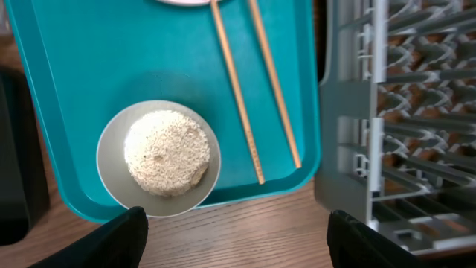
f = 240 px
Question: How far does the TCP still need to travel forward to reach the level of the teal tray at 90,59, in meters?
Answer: about 0.195 meters

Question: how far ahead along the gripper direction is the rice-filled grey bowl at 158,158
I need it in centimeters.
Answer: about 15.7 centimeters

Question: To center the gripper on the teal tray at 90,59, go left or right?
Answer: left

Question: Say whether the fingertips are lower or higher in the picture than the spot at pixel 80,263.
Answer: higher

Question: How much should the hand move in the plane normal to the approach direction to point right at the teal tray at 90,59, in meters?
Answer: 0.159 meters to the left, 0.031 meters up

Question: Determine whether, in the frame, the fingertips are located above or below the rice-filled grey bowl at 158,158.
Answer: below

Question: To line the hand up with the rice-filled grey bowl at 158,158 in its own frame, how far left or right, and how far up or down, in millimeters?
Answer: 89 millimeters to the left, 68 millimeters down

